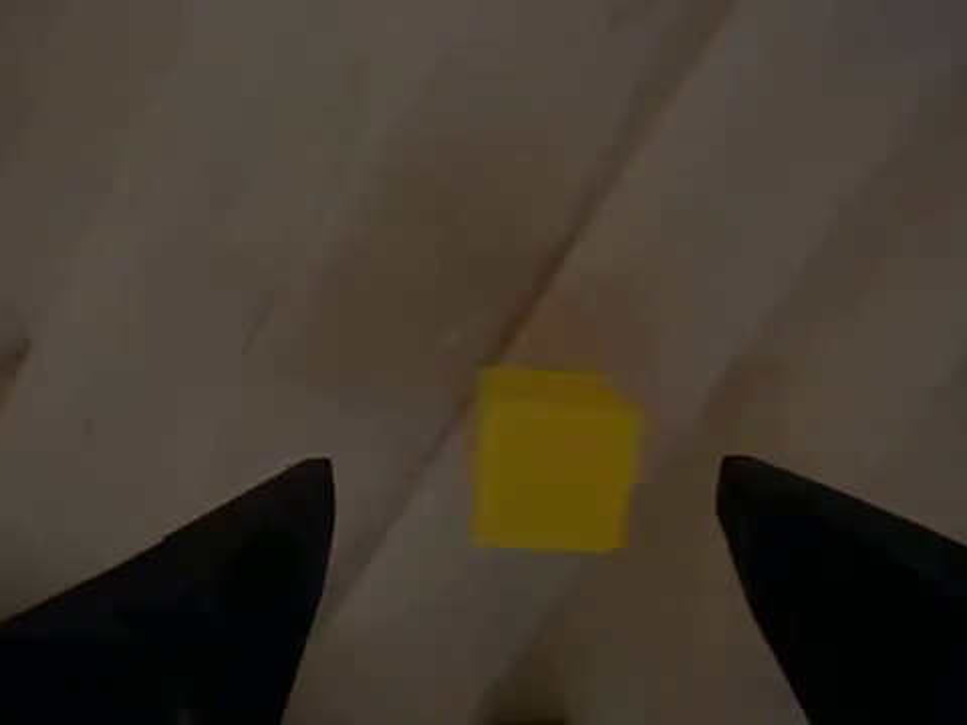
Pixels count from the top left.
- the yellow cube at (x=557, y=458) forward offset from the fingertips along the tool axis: 1 cm
